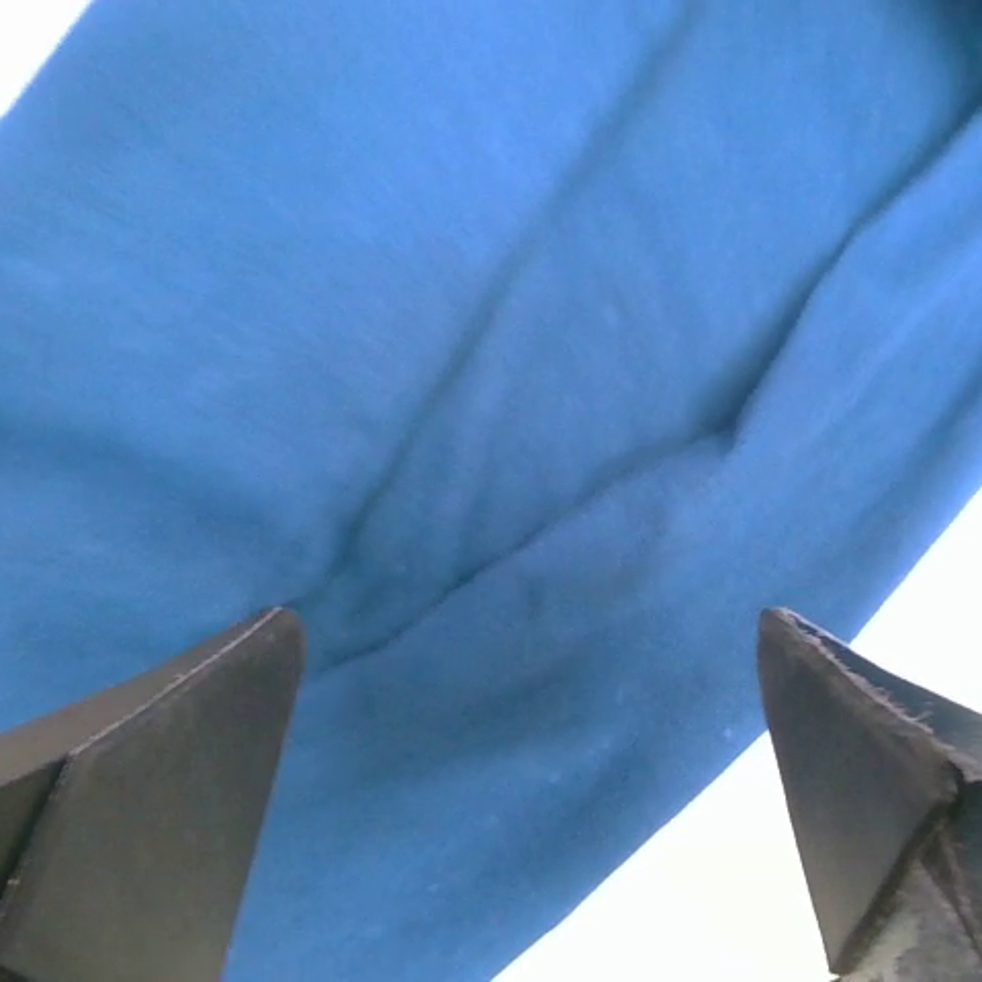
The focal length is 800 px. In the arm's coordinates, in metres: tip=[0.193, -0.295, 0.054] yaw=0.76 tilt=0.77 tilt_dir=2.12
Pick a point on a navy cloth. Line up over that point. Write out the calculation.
Navy cloth: at (526, 338)
Going straight down, the gripper lands at: (501, 590)
Offset right in the image ≈ 0.006 m
Offset up in the image ≈ 0.057 m
Image right, in the arm's axes = (cos(yaw), sin(yaw)) = (cos(0.76), sin(0.76)) = (0.725, 0.689)
Image up, in the arm's axes = (-sin(yaw), cos(yaw)) = (-0.689, 0.725)
Move = offset right × image right + offset up × image up = 0.006 × (0.725, 0.689) + 0.057 × (-0.689, 0.725) = (-0.035, 0.045) m
New position = tip + move = (0.193, -0.295) + (-0.035, 0.045) = (0.158, -0.250) m
Distance to move = √((-0.035)² + 0.045²) = 0.057 m
Lined up before the move (within 0.02 m)? 0.057 ≥ 0.02, so no
